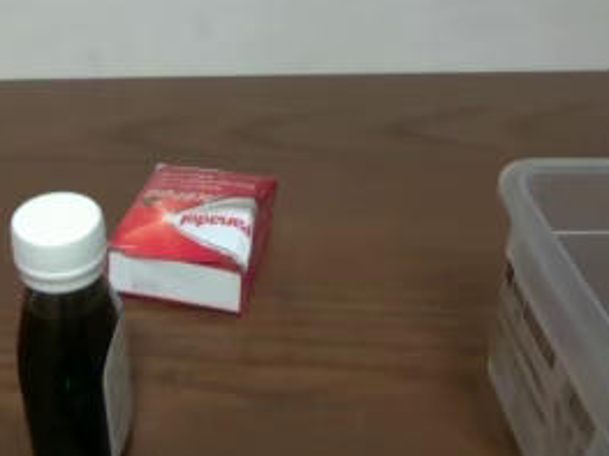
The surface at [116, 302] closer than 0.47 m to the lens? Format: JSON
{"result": true}

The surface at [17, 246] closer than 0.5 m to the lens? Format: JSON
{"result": true}

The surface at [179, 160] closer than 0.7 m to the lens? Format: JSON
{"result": true}

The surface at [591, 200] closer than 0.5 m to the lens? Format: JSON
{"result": true}

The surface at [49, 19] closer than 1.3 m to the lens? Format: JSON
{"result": true}

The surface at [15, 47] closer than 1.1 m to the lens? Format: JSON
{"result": true}

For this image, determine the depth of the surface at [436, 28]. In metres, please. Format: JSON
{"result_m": 0.61}

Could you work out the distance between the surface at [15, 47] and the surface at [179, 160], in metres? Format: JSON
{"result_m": 0.19}

